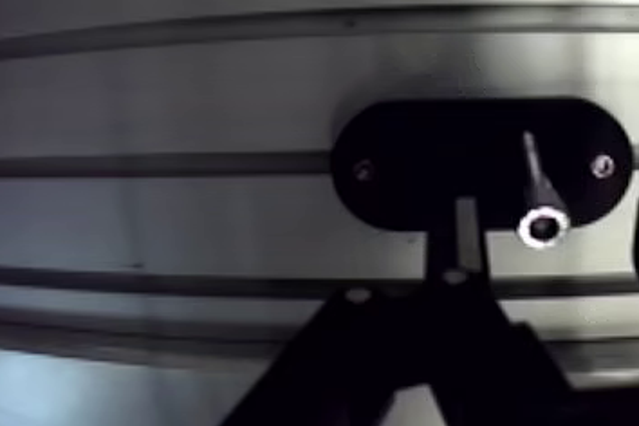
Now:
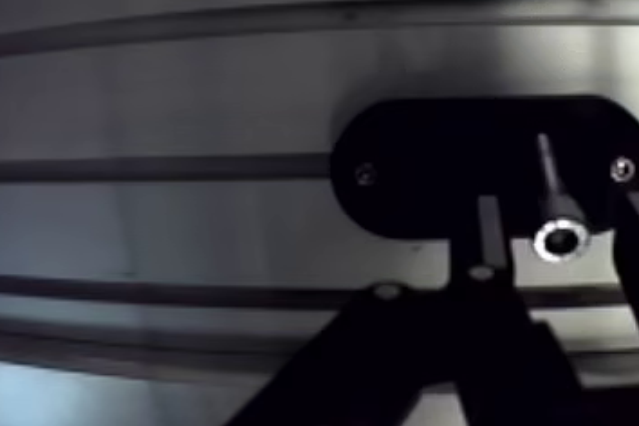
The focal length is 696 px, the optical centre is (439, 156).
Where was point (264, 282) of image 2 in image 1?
[264, 273]
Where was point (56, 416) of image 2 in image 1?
[64, 402]
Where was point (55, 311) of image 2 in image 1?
[62, 302]
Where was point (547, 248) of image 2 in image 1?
[532, 234]
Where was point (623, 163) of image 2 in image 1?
[603, 160]
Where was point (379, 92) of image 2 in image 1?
[374, 95]
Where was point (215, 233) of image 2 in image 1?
[218, 227]
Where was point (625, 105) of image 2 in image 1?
[605, 107]
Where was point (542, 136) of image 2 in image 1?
[527, 134]
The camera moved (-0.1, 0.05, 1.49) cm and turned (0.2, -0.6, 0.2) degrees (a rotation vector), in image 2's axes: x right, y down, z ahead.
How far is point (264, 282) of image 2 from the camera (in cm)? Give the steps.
Same point in image 1: (264, 273)
Lens distortion: too large to triangulate
Depth ≈ 24.2 cm
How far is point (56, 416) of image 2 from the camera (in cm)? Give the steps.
Same point in image 1: (64, 402)
Lens distortion: too large to triangulate
Depth ≈ 25.5 cm
